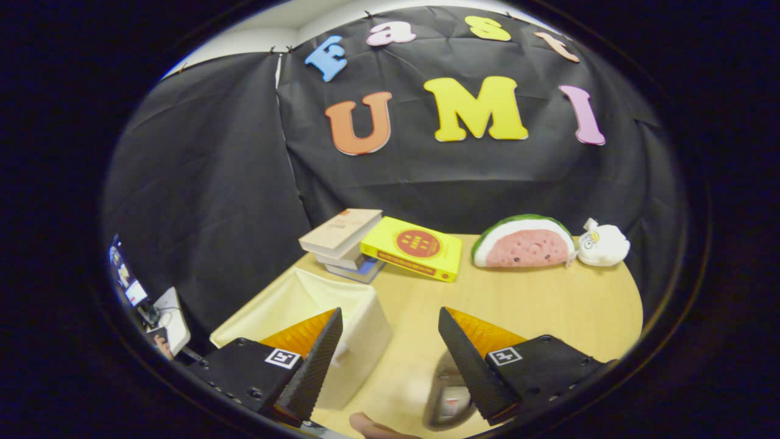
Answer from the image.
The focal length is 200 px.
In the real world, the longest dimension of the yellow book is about 26.2 cm.
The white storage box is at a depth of 34.7 cm.
